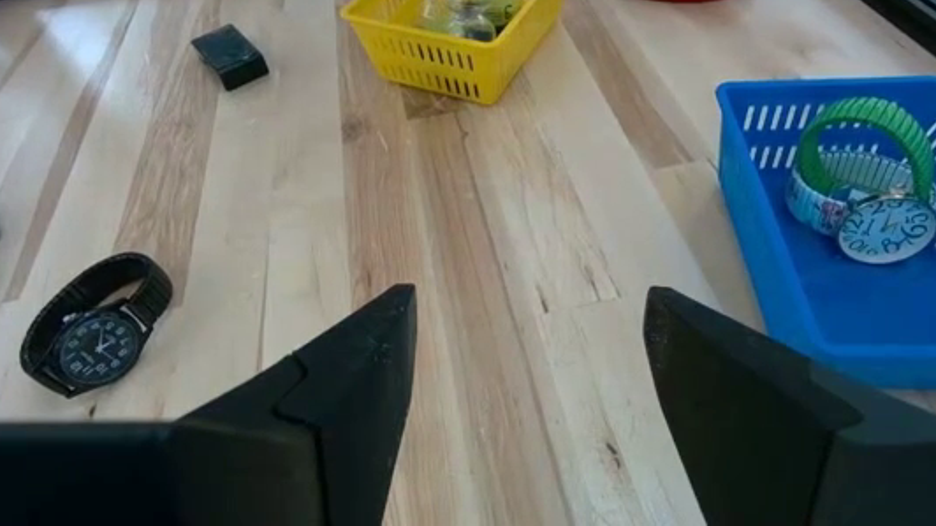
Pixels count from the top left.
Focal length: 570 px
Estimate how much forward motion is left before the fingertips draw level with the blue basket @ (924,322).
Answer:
12.6 cm
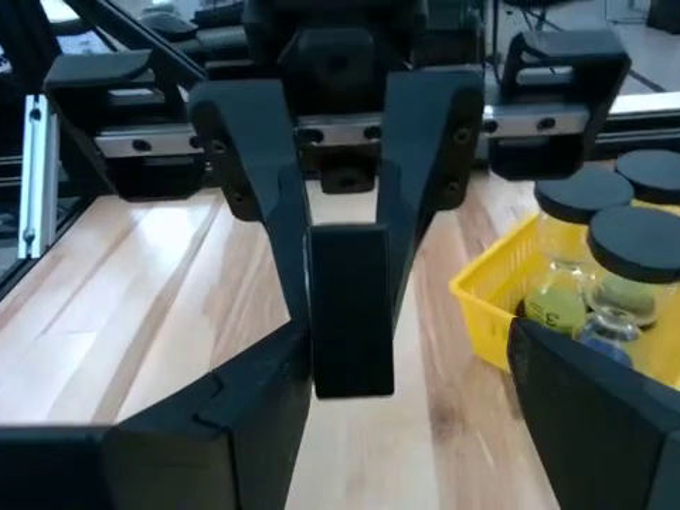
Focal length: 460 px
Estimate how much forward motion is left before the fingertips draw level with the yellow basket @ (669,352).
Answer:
11.2 cm
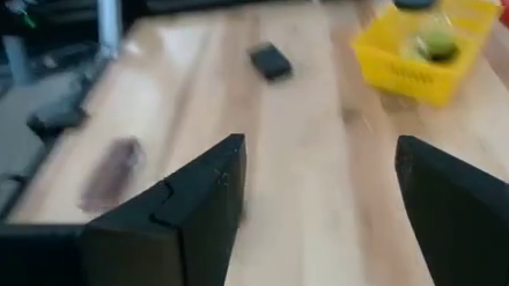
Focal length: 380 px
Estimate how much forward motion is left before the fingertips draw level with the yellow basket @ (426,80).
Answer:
25.3 cm
